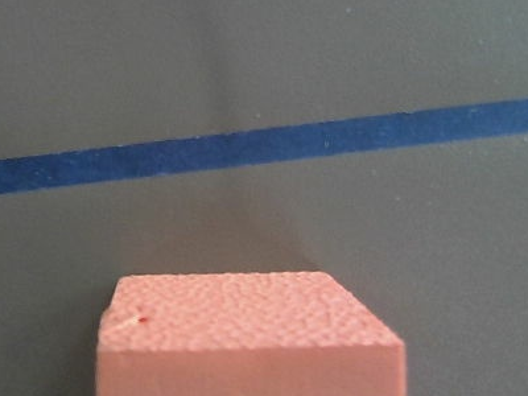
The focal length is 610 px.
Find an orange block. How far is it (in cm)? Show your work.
Position in the image: (218, 362)
Edges: (98, 361), (404, 361)
Size in the image = 404 − 98 = 306 px
Real size ≈ 5.7 cm
Depth = focal length × real size ÷ size in the image = 610 × 5.7 ÷ 306 = 11.4 cm
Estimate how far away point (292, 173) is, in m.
0.175
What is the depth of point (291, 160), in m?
0.175
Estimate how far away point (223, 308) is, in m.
0.140
